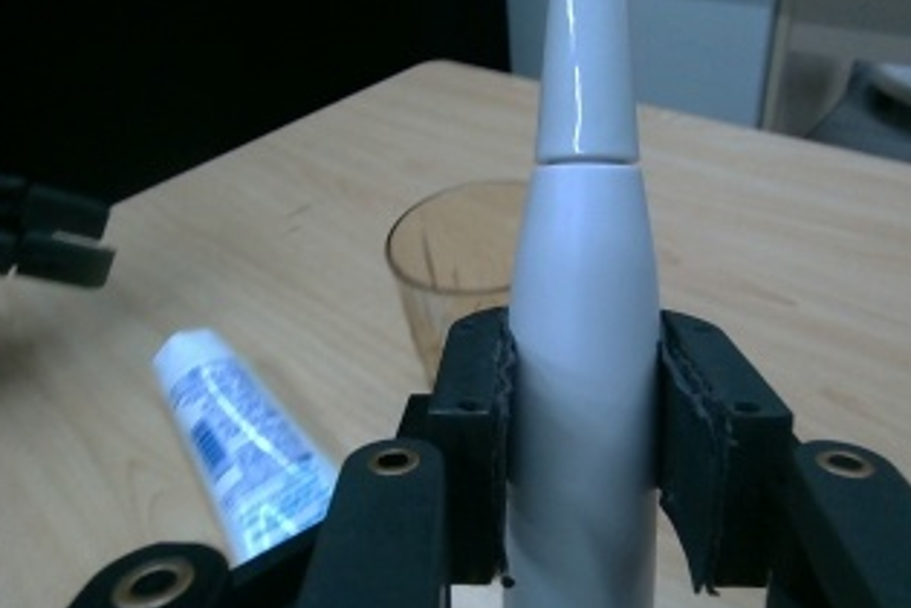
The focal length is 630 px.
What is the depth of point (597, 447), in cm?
9.1
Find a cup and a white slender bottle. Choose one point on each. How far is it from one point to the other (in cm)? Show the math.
Cup: at (452, 241), depth ≈ 28.1 cm
White slender bottle: at (582, 302), depth ≈ 9.0 cm
Offset in the image plane ≈ 5.2 cm
Depth offset = 28.1 − 9.0 = 19.1 cm
Distance = √(offset in the image plane² + depth offset²) = √(5.2² + 19.1²) = 19.8 cm
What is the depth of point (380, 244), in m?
0.43
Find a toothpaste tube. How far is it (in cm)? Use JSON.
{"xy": [267, 476], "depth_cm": 25.9}
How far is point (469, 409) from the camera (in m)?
0.07
